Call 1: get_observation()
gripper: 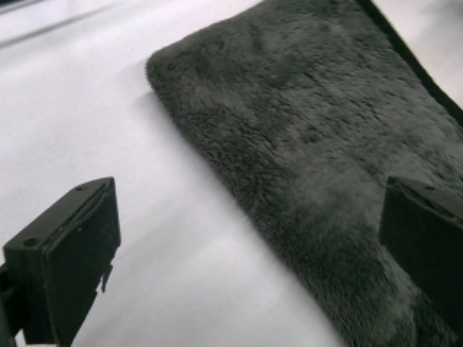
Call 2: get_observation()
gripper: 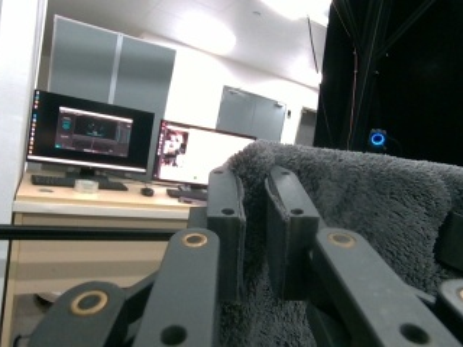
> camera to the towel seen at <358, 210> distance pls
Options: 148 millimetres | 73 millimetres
148 millimetres
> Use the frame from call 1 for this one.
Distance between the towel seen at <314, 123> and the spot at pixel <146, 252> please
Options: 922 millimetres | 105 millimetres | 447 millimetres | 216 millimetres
105 millimetres
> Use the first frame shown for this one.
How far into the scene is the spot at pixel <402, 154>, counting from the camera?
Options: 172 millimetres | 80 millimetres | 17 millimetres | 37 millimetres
172 millimetres
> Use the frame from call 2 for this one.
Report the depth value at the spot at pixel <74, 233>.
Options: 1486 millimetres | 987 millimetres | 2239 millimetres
987 millimetres
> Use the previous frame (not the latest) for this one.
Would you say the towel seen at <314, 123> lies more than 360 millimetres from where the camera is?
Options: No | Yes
No
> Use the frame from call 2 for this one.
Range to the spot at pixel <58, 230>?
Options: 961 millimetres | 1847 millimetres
961 millimetres
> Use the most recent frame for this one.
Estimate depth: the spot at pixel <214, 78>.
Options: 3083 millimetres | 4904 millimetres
4904 millimetres
